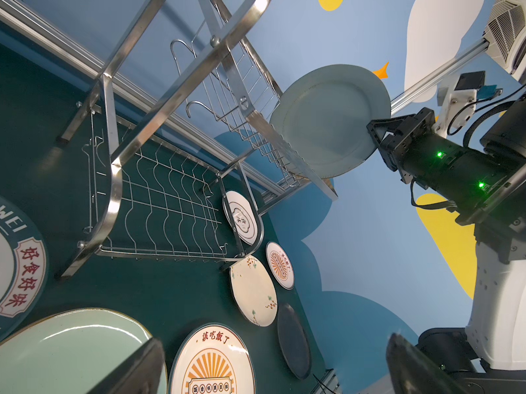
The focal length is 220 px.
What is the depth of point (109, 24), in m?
0.383
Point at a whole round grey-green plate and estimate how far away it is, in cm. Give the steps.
Location: (331, 103)
Endpoints: (301, 76), (372, 152)
Size in the image = √((372 - 301)² + (152 - 76)²) = 104 px
True size ≈ 16.8 cm
Depth = focal length × true size / size in the image = 220 × 16.8 / 104 = 35.5 cm
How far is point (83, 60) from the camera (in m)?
0.376
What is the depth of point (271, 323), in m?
0.602
